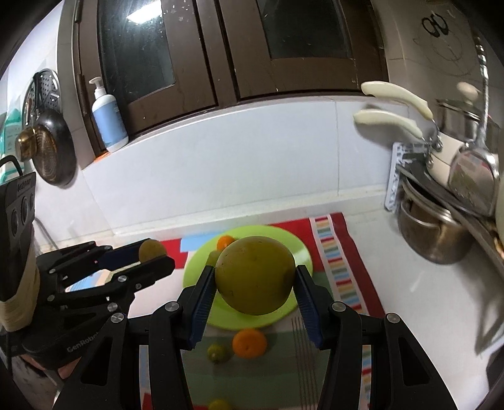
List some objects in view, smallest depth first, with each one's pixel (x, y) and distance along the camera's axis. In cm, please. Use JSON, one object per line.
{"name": "orange fruit", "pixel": [247, 343], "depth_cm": 19.5}
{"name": "small green lime", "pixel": [216, 353], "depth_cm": 19.7}
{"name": "green plate", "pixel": [221, 315], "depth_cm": 25.4}
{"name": "striped placemat", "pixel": [345, 288], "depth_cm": 26.4}
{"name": "white blue pump bottle", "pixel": [105, 110], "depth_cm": 26.9}
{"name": "small green lime", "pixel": [212, 258], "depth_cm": 30.5}
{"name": "orange fruit", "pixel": [224, 241], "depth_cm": 34.9}

